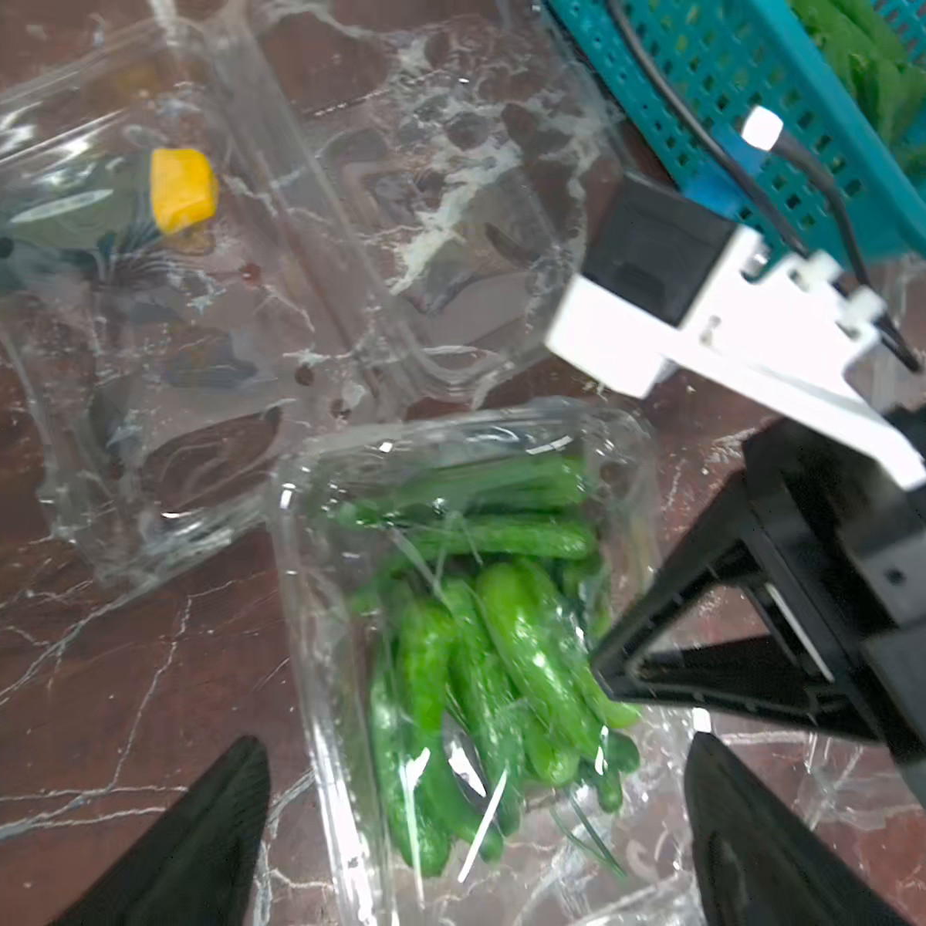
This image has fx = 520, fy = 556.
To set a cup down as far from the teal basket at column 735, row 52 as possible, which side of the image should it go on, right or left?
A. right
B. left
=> B. left
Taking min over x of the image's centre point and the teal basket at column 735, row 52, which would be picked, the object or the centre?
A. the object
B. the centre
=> B. the centre
